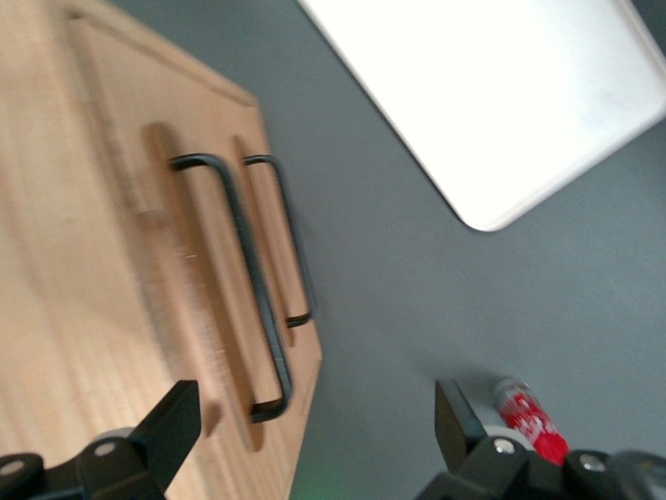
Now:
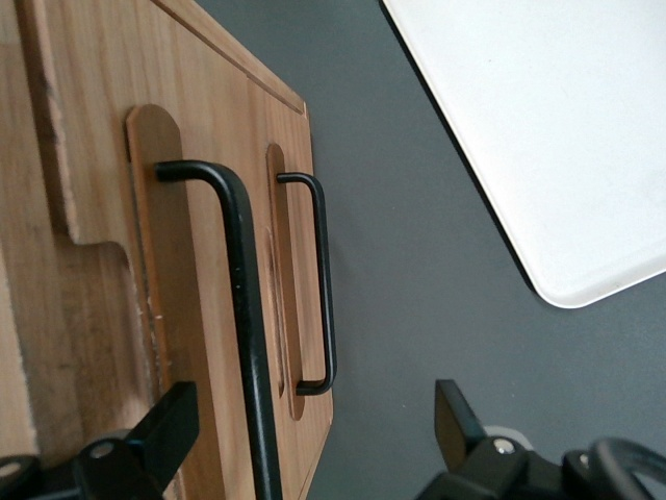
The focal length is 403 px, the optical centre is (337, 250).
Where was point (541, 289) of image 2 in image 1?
[467, 219]
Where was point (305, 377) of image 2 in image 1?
[292, 314]
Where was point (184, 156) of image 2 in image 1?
[184, 152]
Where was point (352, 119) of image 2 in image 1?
[295, 104]
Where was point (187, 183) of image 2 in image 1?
[189, 171]
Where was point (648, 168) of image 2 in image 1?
[532, 110]
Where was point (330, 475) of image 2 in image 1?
[328, 403]
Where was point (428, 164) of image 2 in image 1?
[363, 132]
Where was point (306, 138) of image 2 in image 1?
[260, 126]
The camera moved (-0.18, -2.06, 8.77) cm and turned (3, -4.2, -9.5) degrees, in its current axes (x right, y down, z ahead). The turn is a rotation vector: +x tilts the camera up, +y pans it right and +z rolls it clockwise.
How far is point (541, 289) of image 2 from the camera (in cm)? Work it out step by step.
Same point in image 1: (467, 219)
Lens distortion: small
Corrected for the turn = (467, 219) rotated by (-3, 4.2, 9.5) degrees = (502, 264)
Shift in x = 502 - 541 = -39 px
Pixels from centre = 502 - 337 = 165 px
Depth = (focal length * move right - pixels from centre * move ahead) / shift = (403 * (-0.18) - 165 * 8.77) / (-39) = (-72.54 - 1447.05) / (-39) = -1519.59 / (-39) = 39.0 cm
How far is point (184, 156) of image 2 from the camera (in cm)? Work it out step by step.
Same point in image 1: (184, 152)
Lens distortion: small
Corrected for the turn = (184, 152) rotated by (-3, 4.2, 9.5) degrees = (234, 155)
Shift in x = 234 - 184 = 50 px
Pixels from centre = 234 - 337 = -103 px
Depth = (focal length * move right - pixels from centre * move ahead) / shift = (403 * (-0.18) - (-103) * 8.77) / 50 = (-72.54 - (-903.31)) / 50 = 830.77 / 50 = 16.6 cm
